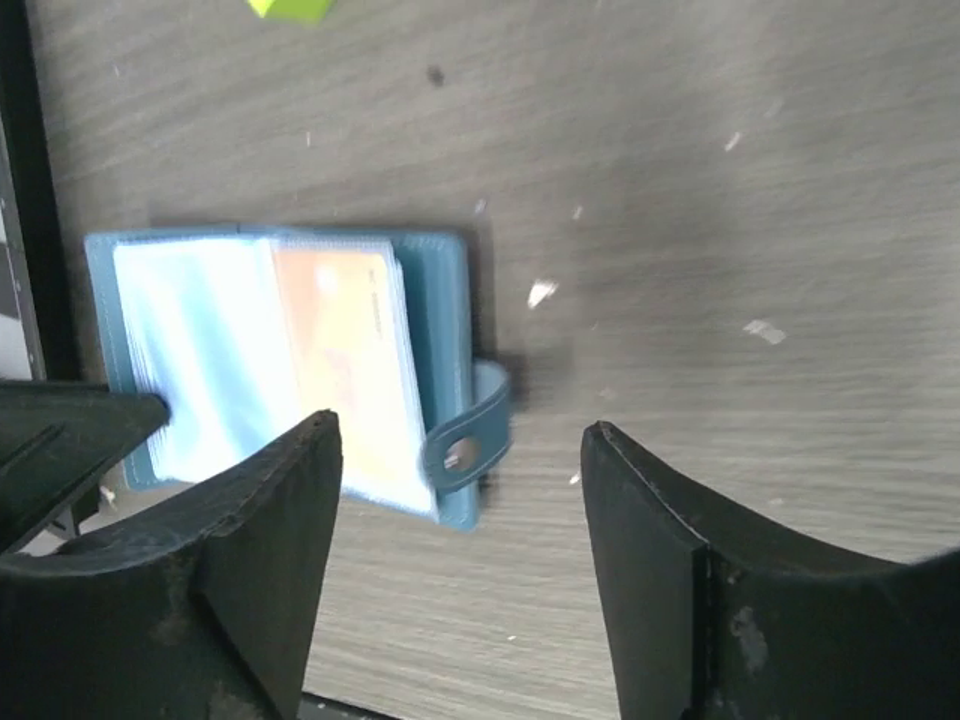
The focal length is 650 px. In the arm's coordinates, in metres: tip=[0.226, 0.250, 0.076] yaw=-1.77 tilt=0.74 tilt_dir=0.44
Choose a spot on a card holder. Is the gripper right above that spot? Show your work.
Card holder: pixel (462, 383)
Where the gripper would land: (564, 360)
Error right in the image ≈ -0.029 m
Error up in the image ≈ -0.008 m
Image right, in the arm's axes = (cos(yaw), sin(yaw)) = (cos(-1.77), sin(-1.77)) = (-0.198, -0.980)
Image up, in the arm's axes = (-sin(yaw), cos(yaw)) = (0.980, -0.198)
Move = error right × image right + error up × image up = -0.029 × (-0.198, -0.980) + (-0.008) × (0.980, -0.198) = (-0.002, 0.030) m
New position = tip + move = (0.226, 0.250) + (-0.002, 0.030) = (0.224, 0.280) m
Distance to move = √((-0.002)² + 0.030²) = 0.030 m
Lined up (within 0.02 m)? 0.030 ≥ 0.02, so no
